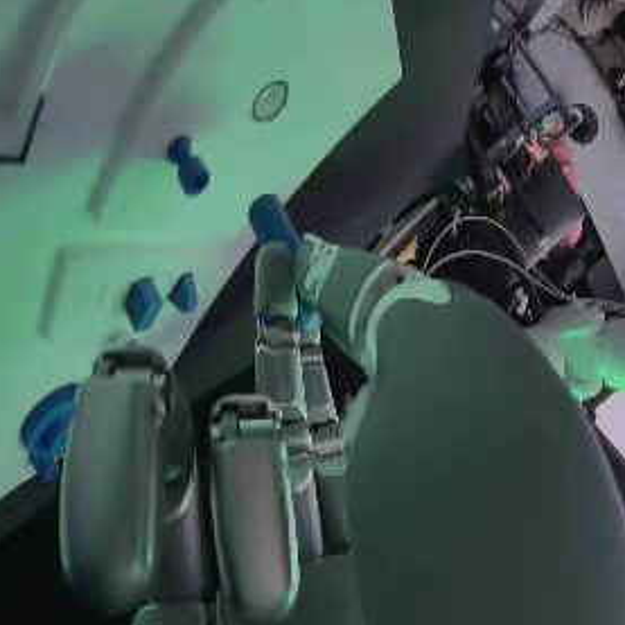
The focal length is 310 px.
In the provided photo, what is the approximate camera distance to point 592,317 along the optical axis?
319mm

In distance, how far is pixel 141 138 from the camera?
0.373 feet

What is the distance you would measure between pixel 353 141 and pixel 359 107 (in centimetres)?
3.9

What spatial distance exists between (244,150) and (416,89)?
0.179 metres

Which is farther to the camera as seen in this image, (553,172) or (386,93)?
(553,172)

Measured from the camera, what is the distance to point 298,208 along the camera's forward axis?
11.43 inches

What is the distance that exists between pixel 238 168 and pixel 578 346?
1.518 feet

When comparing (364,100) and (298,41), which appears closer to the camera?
(298,41)

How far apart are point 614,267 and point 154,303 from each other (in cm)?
340.7

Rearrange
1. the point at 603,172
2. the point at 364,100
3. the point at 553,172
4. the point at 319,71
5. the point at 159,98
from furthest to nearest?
1. the point at 603,172
2. the point at 553,172
3. the point at 364,100
4. the point at 319,71
5. the point at 159,98

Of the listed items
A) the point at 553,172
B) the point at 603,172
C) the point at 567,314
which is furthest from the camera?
the point at 603,172

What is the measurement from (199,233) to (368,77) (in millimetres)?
143

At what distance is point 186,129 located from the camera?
128 millimetres

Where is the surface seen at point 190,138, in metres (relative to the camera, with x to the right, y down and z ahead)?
(-0.059, -0.066, 0.134)

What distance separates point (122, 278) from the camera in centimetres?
16.6

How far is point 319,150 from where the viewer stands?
0.229 meters

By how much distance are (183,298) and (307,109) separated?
5.21 inches

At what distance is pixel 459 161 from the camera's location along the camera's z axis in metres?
0.559

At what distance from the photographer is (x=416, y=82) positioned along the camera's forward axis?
0.779 feet

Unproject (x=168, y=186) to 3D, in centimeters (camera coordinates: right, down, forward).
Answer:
(-7.5, -5.3, 14.6)

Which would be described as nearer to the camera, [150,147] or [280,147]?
[150,147]

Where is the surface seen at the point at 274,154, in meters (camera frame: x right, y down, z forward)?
(-0.027, -0.083, 0.193)

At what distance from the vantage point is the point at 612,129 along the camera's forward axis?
1.540 meters
